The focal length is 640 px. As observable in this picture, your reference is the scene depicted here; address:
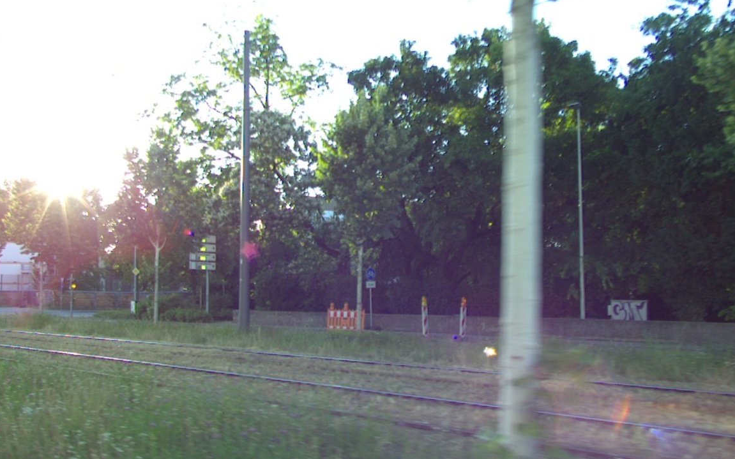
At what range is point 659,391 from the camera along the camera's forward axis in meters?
8.93

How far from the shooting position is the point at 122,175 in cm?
2369

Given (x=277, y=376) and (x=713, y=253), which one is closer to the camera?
(x=277, y=376)

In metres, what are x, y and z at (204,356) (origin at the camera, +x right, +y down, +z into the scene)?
(-3.53, 2.67, 13.45)

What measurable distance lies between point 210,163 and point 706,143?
3432 centimetres

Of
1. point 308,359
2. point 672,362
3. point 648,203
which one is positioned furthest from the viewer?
point 648,203

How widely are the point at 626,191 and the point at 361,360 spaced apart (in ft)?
57.2

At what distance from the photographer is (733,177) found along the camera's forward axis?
2384 cm

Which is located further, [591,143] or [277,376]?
[591,143]

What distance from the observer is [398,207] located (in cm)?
1759

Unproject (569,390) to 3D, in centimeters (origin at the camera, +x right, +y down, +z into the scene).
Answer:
(276, 216, 884)

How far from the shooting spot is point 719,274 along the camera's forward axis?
881 inches

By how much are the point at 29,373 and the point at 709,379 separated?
9.92m

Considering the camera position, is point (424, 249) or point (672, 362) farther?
point (424, 249)

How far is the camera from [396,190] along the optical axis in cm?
1723

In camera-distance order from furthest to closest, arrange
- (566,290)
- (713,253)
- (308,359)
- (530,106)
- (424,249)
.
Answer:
(424,249)
(566,290)
(713,253)
(308,359)
(530,106)

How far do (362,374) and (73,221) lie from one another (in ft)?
82.8

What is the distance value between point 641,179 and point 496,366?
48.2 ft

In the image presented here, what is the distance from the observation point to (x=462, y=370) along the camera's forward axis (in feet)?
36.0

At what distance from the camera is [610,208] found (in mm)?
26022

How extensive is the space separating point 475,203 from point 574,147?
6159mm

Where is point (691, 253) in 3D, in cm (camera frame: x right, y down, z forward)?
(1091, 85, 2245)

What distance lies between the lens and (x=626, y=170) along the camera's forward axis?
26.4 meters
